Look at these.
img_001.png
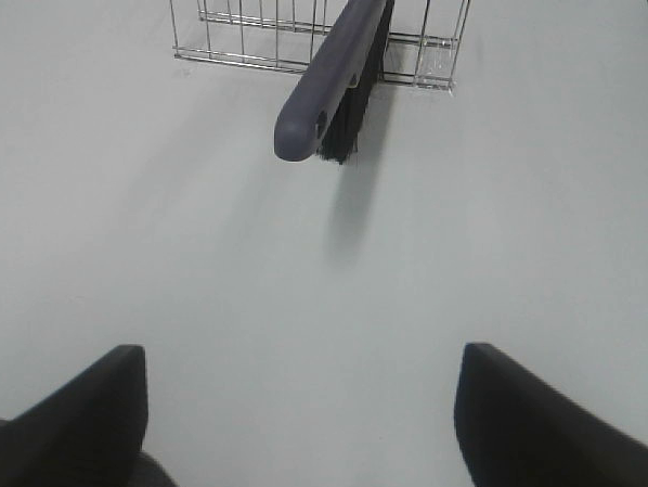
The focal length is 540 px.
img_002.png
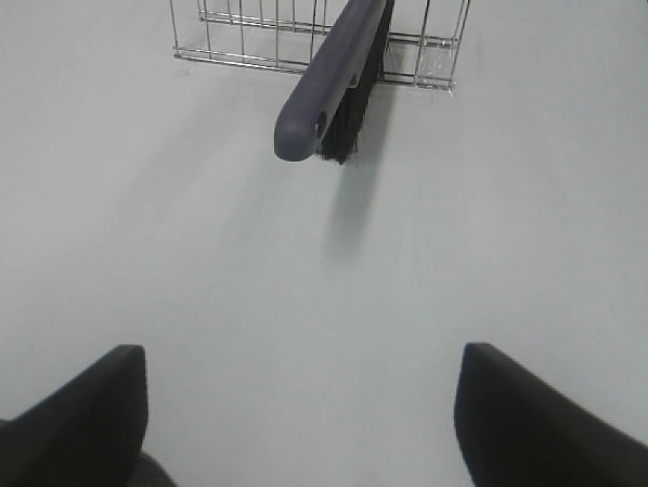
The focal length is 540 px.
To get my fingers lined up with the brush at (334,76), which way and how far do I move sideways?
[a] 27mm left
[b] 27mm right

[b] 27mm right

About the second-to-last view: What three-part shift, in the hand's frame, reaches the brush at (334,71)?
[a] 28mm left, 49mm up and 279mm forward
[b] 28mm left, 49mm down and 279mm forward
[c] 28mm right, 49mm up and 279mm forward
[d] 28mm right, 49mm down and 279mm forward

[c] 28mm right, 49mm up and 279mm forward

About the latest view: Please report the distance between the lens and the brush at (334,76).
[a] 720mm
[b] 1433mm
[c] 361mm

[c] 361mm

